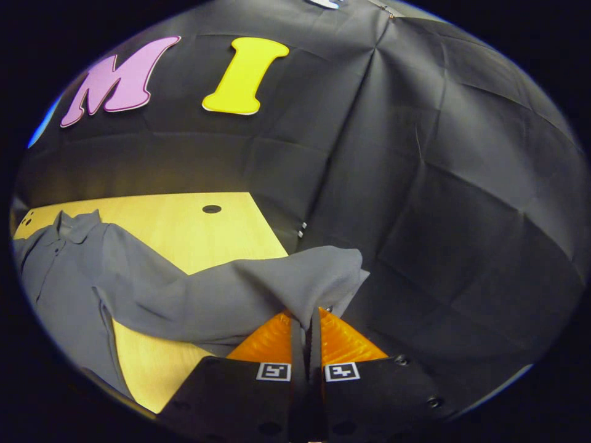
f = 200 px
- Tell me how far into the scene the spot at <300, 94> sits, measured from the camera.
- 0.490 m.
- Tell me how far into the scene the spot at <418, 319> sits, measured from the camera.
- 0.442 m.
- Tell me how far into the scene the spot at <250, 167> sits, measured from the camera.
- 0.624 m.
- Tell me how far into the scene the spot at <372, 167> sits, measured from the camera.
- 0.546 m.
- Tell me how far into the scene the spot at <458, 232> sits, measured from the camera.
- 0.370 m.
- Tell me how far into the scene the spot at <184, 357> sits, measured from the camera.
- 0.151 m.
